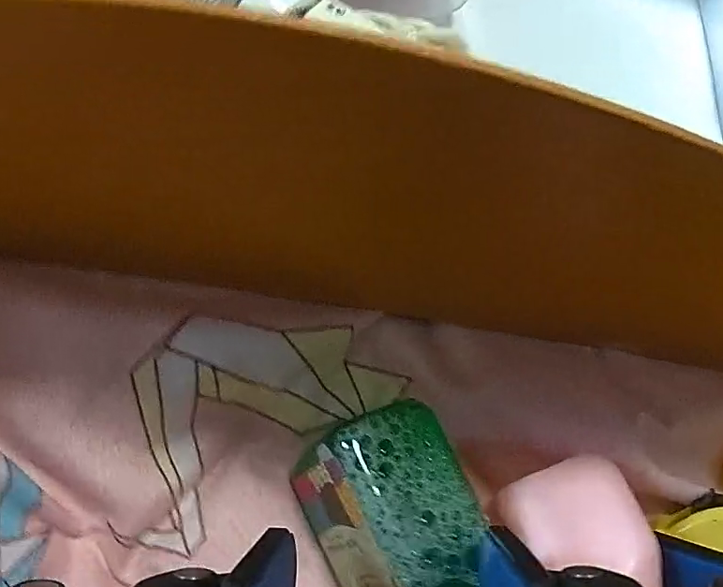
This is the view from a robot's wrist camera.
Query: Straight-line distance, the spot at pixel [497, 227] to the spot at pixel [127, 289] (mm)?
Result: about 100 millimetres
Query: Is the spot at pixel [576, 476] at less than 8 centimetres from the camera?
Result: no
